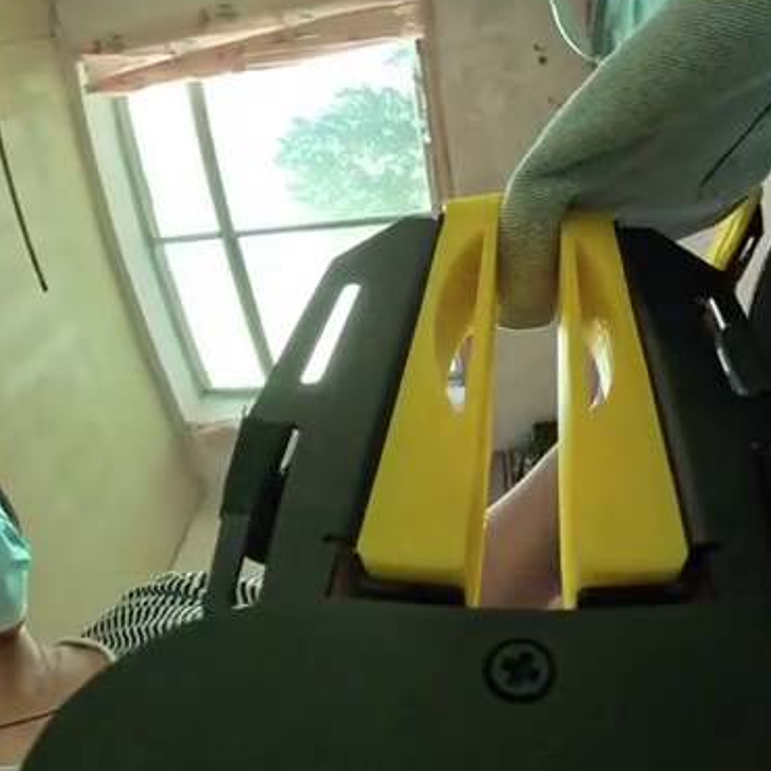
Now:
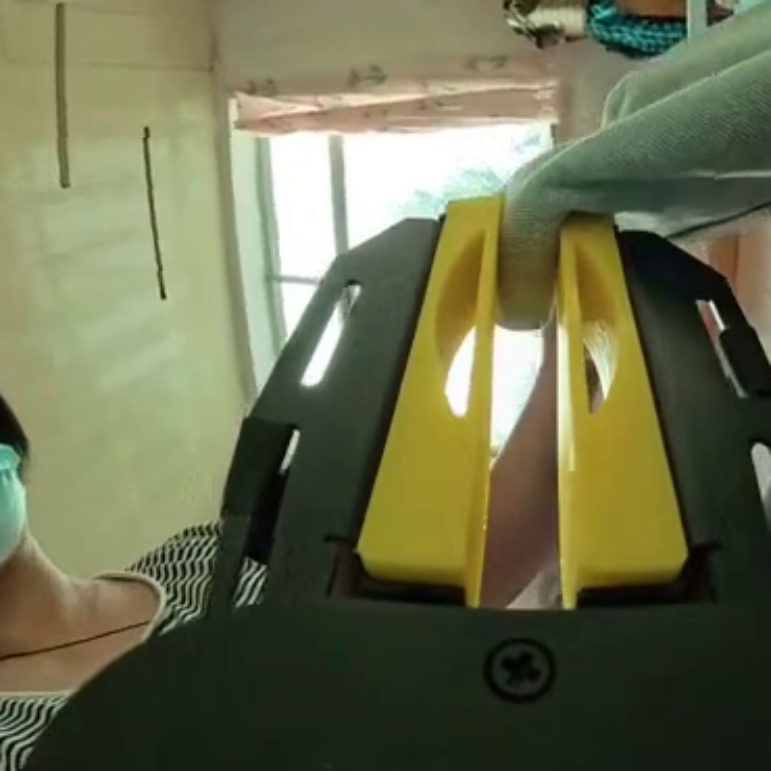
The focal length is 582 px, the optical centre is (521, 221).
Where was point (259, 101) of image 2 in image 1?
[106, 58]
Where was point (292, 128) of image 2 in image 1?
[146, 81]
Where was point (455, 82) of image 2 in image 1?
[310, 9]
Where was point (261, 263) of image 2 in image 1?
[138, 229]
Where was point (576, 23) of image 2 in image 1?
out of view
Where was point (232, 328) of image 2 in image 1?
[122, 305]
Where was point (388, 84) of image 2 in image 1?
[241, 20]
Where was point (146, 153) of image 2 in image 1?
out of view
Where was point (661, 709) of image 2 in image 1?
on the gripper
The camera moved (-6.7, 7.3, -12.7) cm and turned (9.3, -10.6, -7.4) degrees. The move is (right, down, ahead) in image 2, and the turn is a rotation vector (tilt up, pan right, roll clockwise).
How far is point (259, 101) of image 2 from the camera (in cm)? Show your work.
Match in image 1: (106, 58)
Lens distortion: too large to triangulate
Estimated depth ≈ 412.6 cm
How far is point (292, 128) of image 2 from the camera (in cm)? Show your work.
Match in image 1: (146, 81)
Lens distortion: too large to triangulate
Estimated depth ≈ 416.6 cm
